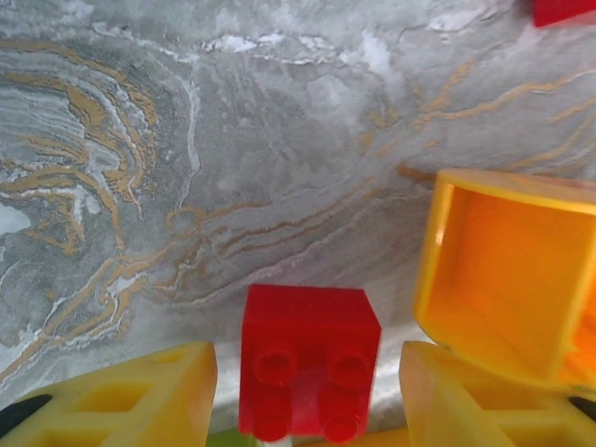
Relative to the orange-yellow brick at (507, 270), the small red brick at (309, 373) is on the left in the image.
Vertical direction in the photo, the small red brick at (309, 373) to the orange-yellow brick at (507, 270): up.
